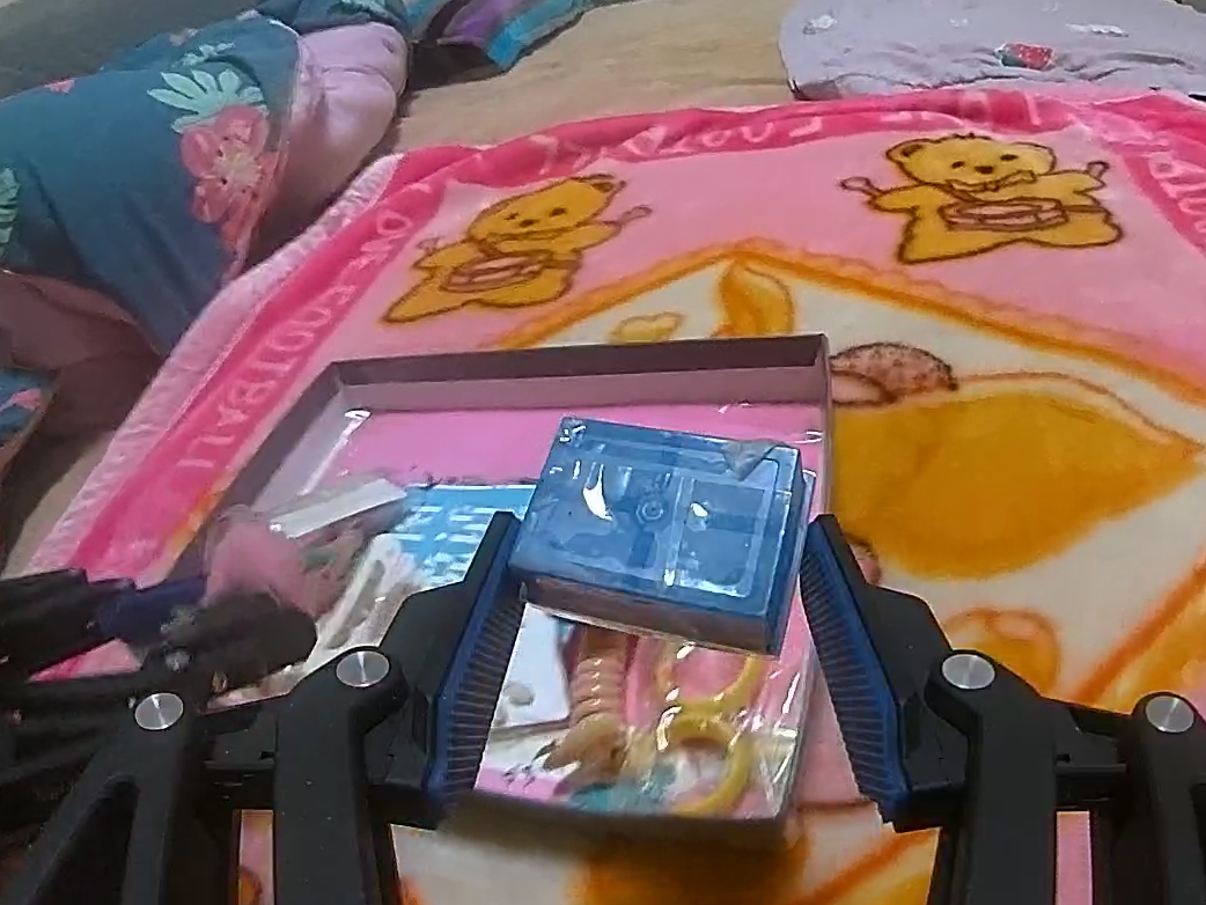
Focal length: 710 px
width of the small blue case at pixel (647,529)?
=> Approximately 40 mm.
closest to cam between the lilac cloth at pixel (1052,7) and the small blue case at pixel (647,529)?
=> The small blue case sits closer.
